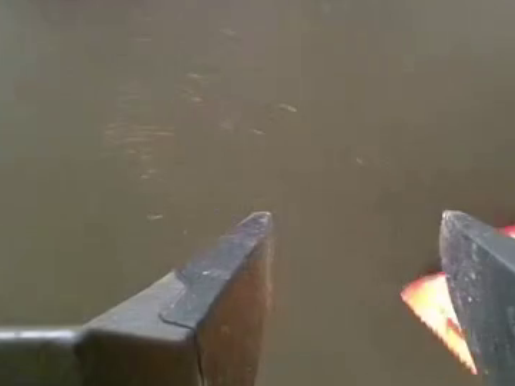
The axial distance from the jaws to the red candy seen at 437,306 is 9.6 centimetres.
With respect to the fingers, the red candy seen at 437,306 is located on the right.
